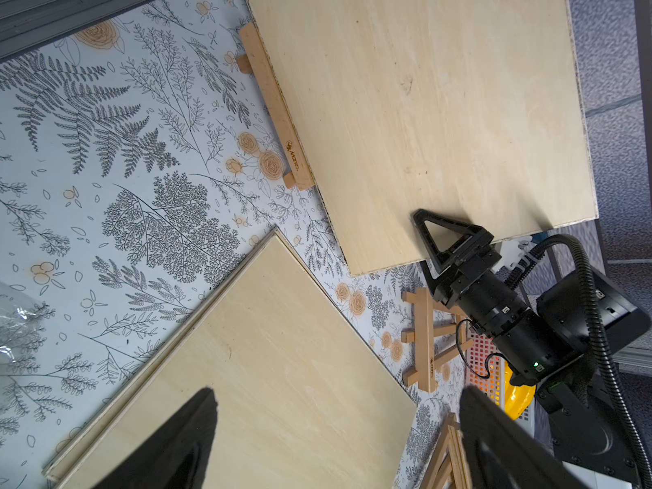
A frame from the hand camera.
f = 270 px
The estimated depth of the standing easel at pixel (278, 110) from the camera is 0.355 m.
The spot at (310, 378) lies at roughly 0.391 m from the camera.
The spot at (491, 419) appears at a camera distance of 0.073 m.
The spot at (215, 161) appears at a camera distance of 0.347 m.
